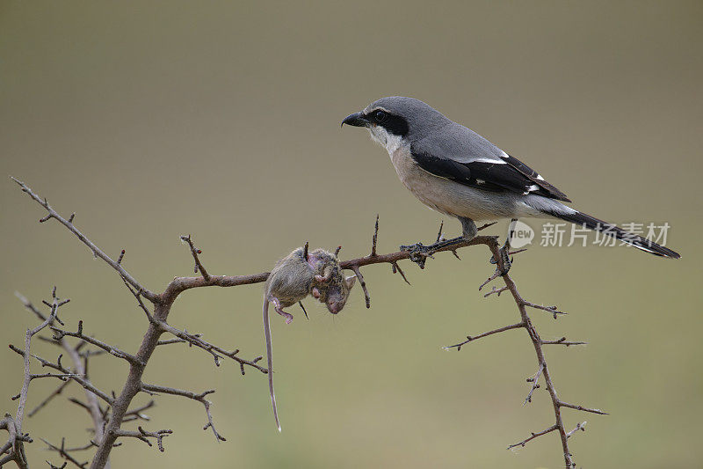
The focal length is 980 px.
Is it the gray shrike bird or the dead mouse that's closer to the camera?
dead mouse
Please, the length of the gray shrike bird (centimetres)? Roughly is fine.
28
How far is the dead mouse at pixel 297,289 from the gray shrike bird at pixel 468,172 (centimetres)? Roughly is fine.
22
